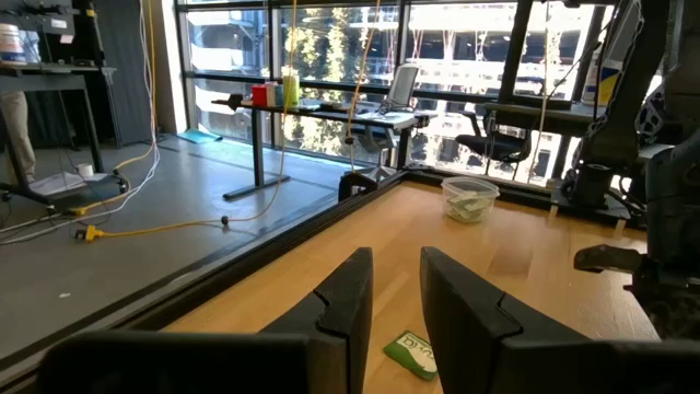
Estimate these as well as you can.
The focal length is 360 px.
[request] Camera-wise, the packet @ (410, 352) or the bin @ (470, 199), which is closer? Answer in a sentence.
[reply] Of the packet @ (410, 352) and the bin @ (470, 199), the one in front from the camera's view is the packet.
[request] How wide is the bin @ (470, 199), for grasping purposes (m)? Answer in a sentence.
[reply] From the image, the width of the bin @ (470, 199) is estimated at 0.088 m.
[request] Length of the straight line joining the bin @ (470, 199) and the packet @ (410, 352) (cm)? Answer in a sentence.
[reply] The segment joining the bin @ (470, 199) and the packet @ (410, 352) has a length of 33.8 cm.
